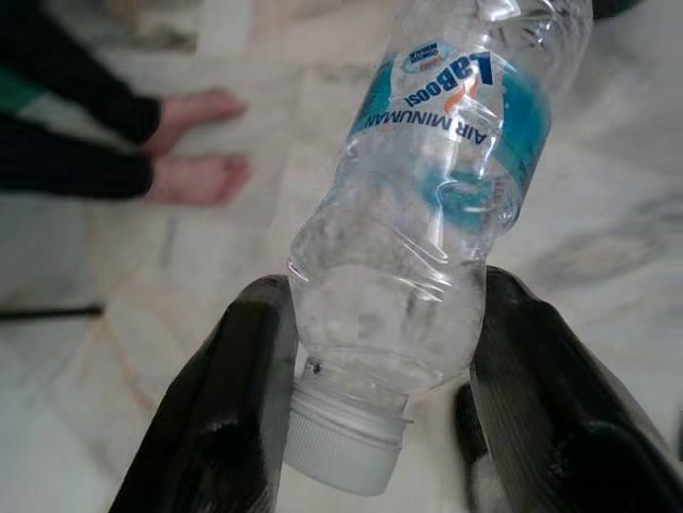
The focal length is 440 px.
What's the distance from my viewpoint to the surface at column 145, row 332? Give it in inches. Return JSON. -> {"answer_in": 31.6}
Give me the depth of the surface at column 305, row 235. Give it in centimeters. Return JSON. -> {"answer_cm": 9.8}
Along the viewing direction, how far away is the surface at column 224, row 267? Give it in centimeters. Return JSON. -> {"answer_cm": 79.2}
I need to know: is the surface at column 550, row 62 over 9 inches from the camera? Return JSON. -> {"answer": false}
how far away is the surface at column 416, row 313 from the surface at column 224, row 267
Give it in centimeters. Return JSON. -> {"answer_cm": 74.5}
